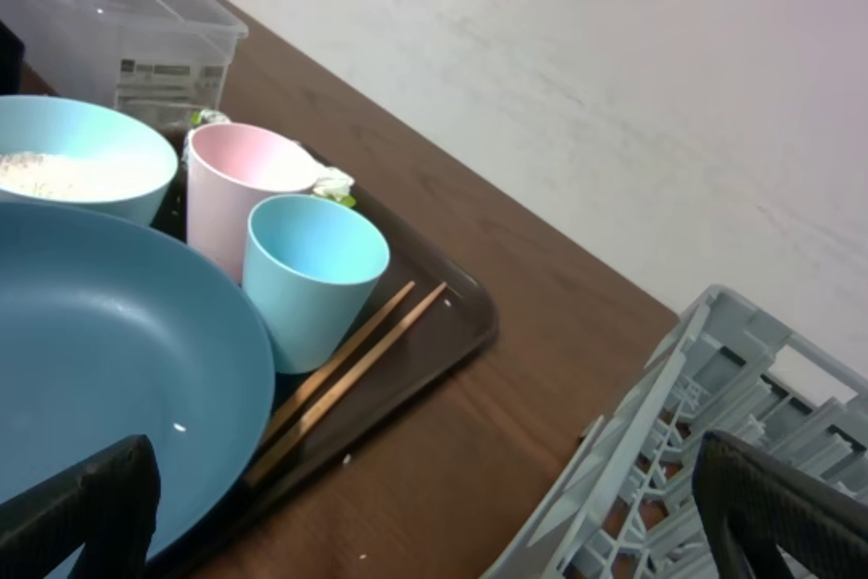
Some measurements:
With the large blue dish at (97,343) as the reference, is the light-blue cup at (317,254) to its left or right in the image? right
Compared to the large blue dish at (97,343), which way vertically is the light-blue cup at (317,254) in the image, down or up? up
